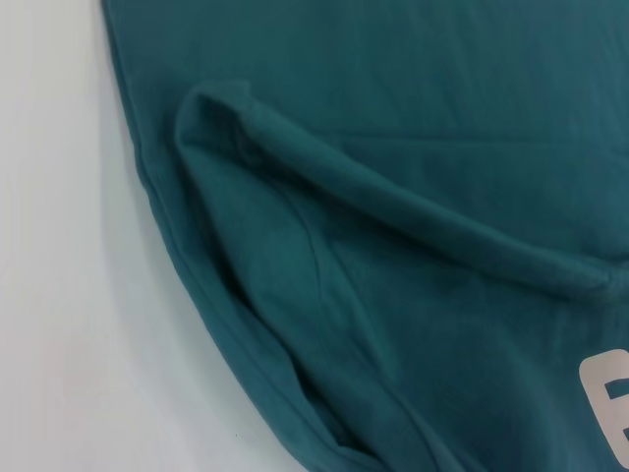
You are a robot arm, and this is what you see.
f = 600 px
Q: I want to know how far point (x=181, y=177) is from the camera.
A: Approximately 221 mm.
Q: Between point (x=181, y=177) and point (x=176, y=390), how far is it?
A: My estimate is 76 mm.
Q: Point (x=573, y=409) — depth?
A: Around 253 mm.
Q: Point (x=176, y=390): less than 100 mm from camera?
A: No.
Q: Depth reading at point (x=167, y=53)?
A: It's 237 mm away.
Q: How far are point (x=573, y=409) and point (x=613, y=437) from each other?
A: It comes to 22 mm.
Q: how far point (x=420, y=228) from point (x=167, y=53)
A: Somewhere around 123 mm.
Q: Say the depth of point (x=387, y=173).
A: Maybe 261 mm.
